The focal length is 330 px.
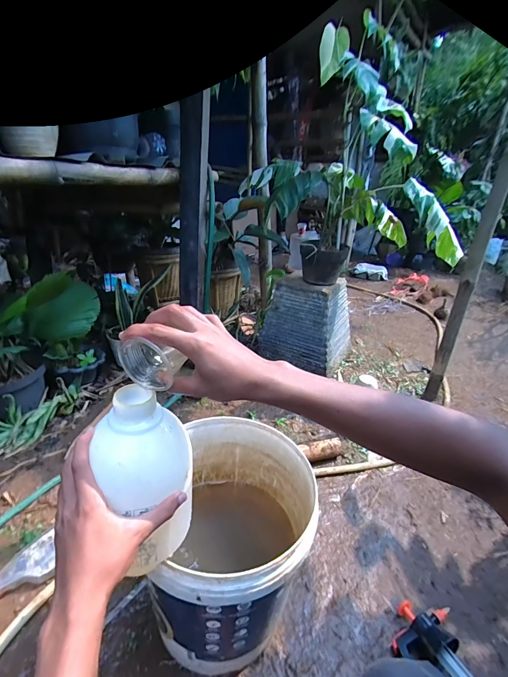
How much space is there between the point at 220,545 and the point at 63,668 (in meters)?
0.481

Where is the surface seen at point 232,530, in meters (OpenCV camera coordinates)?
(-0.047, 0.428, 0.730)

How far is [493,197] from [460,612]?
1.210 meters

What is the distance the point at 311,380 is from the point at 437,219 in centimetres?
121.1

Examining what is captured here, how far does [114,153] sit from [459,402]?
1.596 meters

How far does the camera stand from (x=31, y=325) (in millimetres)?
1139

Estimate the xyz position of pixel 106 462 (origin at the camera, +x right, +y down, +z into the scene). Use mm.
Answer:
(-161, 136, 359)

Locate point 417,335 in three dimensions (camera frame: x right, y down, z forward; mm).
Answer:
(1114, -19, 2240)

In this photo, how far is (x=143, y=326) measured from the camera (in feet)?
1.085

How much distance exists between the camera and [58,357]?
1196mm

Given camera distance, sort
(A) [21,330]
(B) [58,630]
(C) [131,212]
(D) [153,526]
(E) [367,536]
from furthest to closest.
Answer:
(C) [131,212] → (A) [21,330] → (E) [367,536] → (D) [153,526] → (B) [58,630]

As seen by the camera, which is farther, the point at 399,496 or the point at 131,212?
the point at 131,212

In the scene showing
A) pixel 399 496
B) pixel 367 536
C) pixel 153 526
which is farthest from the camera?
pixel 399 496

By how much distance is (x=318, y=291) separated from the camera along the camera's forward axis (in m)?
1.485

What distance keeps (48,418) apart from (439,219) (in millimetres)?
1601

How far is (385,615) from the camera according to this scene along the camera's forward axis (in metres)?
0.721

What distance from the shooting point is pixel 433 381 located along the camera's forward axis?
138.3 cm

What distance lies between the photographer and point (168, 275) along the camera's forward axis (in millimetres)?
1892

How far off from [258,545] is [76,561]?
524mm

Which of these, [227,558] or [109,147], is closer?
[227,558]

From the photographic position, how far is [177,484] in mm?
380

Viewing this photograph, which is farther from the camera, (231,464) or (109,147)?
(109,147)

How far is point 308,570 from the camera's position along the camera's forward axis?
2.608 feet
